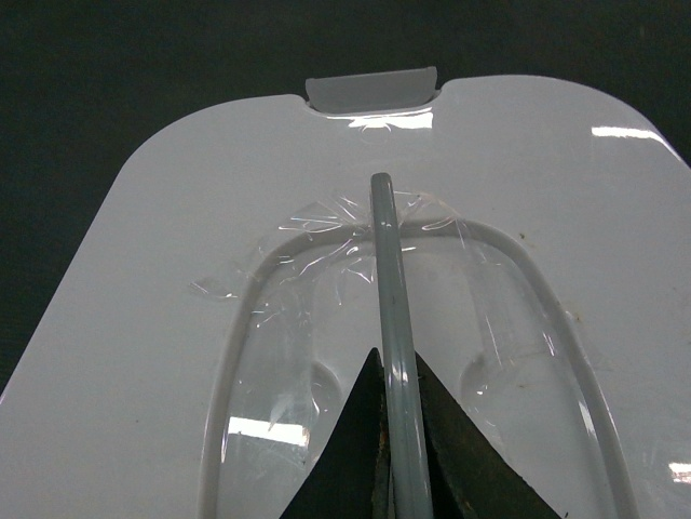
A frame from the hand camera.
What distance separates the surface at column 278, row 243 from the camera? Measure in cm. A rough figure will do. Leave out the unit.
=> 15
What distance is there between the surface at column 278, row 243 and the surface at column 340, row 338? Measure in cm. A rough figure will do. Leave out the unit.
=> 4
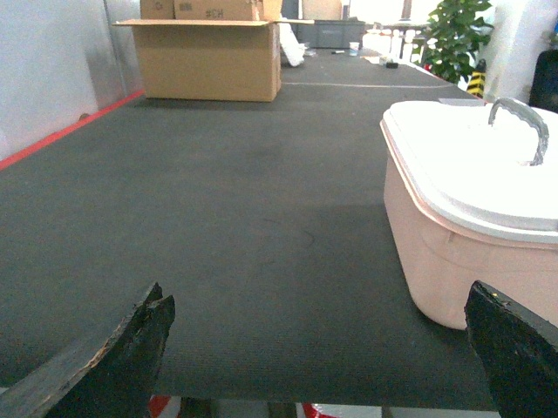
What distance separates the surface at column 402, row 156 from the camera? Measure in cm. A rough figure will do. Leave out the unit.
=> 38
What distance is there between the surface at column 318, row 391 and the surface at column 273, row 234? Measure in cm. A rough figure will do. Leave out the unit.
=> 24
